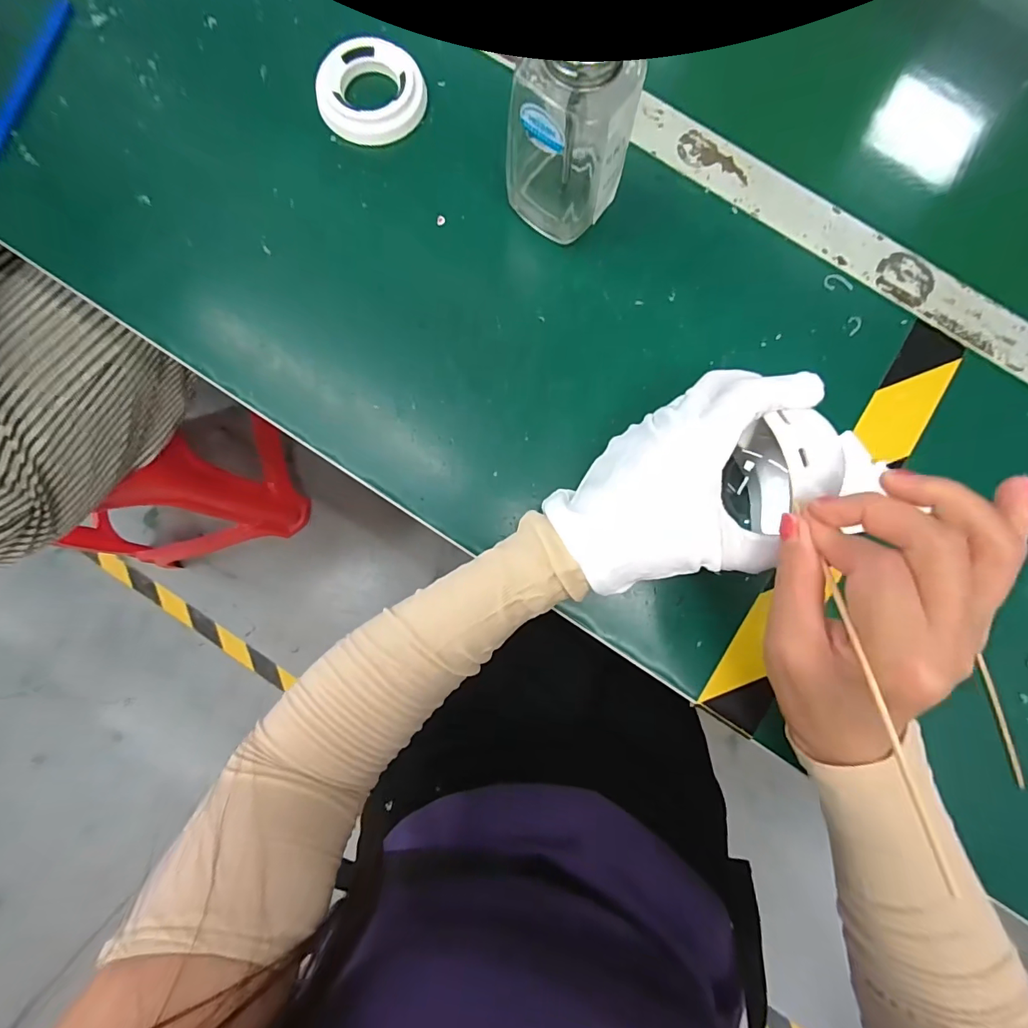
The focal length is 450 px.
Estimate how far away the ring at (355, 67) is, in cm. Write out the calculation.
Edge pixels: (314, 92), (427, 92)
Real span ≈ 7.7 cm
Span in pixels = 427 - 314 = 113 px
Depth = focal length · real span / span in pixels = 450 · 7.7 / 113 = 30.7 cm
